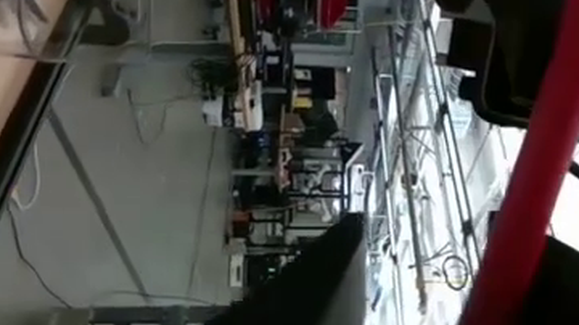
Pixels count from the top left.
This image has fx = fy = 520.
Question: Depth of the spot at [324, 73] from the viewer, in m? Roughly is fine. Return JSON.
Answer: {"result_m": 5.3}

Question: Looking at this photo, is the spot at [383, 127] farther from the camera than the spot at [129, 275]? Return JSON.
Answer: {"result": true}

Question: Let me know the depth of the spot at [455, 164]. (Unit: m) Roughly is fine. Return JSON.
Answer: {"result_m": 4.8}

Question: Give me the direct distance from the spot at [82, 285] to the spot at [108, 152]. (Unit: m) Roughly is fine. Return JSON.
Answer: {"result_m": 0.8}

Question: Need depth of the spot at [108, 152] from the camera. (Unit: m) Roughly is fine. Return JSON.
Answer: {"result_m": 3.3}

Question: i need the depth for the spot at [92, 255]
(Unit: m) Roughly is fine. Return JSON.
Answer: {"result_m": 3.1}

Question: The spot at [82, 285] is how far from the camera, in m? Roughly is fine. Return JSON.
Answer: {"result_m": 3.0}

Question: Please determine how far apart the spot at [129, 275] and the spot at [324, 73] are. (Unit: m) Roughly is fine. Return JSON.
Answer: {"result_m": 2.7}

